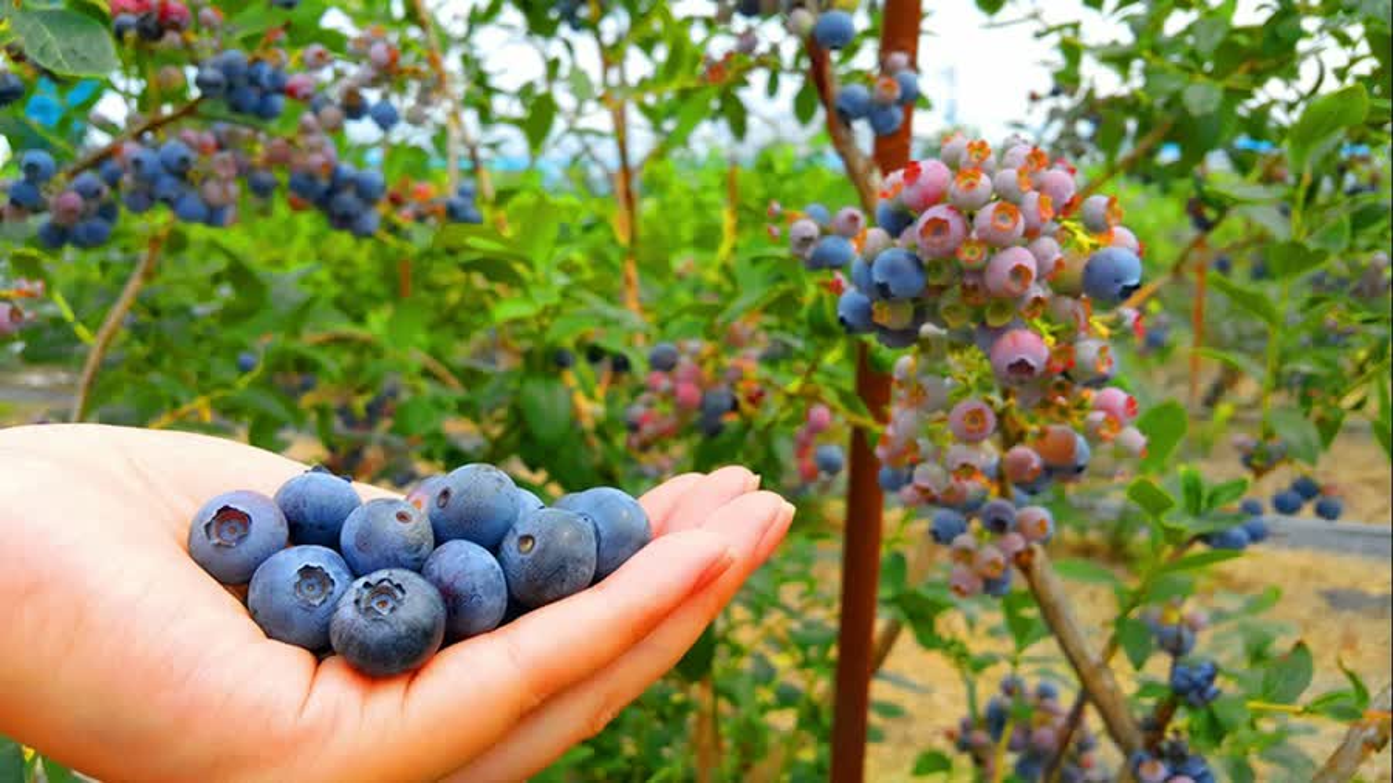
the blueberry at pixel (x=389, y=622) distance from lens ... 28.7 centimetres
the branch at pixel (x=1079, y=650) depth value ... 43.7 centimetres
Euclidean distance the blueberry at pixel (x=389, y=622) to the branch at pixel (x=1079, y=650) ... 21.6 centimetres
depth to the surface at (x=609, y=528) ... 32.7 centimetres
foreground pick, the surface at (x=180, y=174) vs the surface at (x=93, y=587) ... the surface at (x=93, y=587)
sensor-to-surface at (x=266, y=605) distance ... 30.3 centimetres
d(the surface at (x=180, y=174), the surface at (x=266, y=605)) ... 24.3 centimetres
